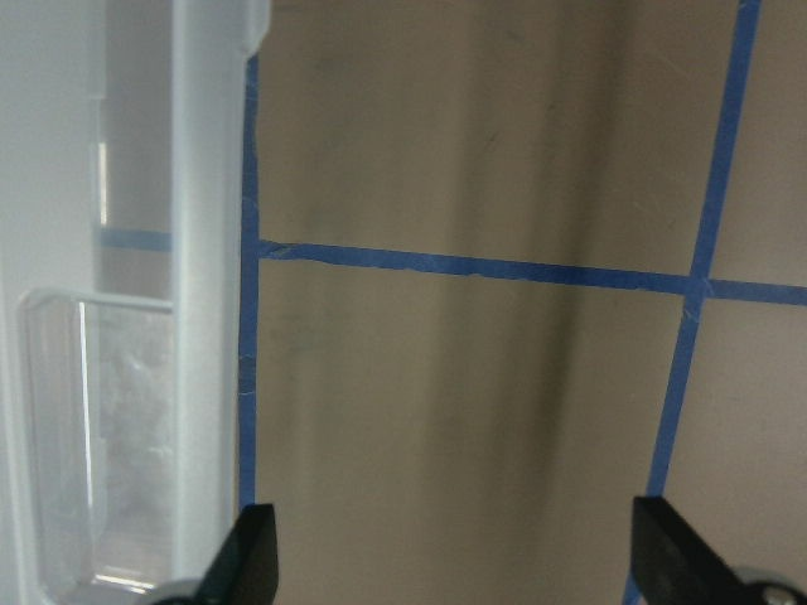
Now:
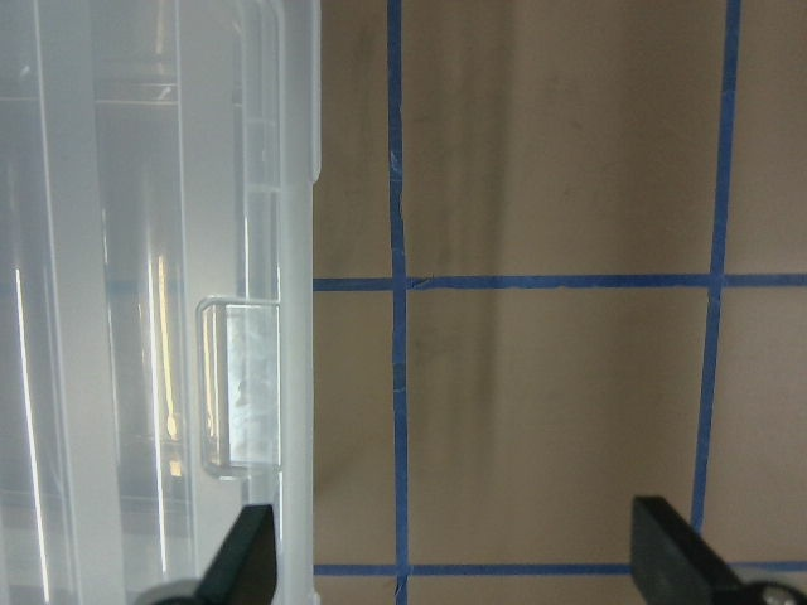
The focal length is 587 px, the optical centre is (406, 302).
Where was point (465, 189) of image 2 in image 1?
[348, 121]
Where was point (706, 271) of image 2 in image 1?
[685, 273]
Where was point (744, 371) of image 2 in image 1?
[720, 414]
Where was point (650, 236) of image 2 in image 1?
[608, 214]
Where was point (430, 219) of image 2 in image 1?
[296, 161]
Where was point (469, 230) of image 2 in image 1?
[351, 181]
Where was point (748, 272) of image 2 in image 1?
[743, 280]
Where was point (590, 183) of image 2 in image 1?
[530, 128]
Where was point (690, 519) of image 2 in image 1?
[622, 594]
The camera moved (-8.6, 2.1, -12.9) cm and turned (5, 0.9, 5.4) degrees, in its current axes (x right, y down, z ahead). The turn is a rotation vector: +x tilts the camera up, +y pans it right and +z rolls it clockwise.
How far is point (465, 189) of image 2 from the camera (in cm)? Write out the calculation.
In image 1: (348, 121)
Lens distortion: small
Corrected for the turn = (348, 121) rotated by (-5, -0.9, -5.4) degrees = (326, 182)
Parallax in x = 326 - 465 = -139 px
Pixels from centre = 326 - 406 = -80 px
Depth = (focal length * move right - pixels from centre * move ahead) / parallax = (587 * (-8.6) - (-80) * (-12.9)) / (-139) = (-5048.2 - 1032) / (-139) = -6080.2 / (-139) = 43.7 cm
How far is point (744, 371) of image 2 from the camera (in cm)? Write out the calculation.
In image 1: (720, 414)
Lens distortion: small
Corrected for the turn = (720, 414) rotated by (-5, -0.9, -5.4) degrees = (726, 437)
Parallax in y = 437 - 371 = 66 px
Pixels from centre = 437 - 302 = 135 px
Depth = (focal length * move down - pixels from centre * move ahead) / parallax = (587 * 2.1 - 135 * (-12.9)) / 66 = (1232.7 - (-1741.5)) / 66 = 2974.2 / 66 = 45.1 cm
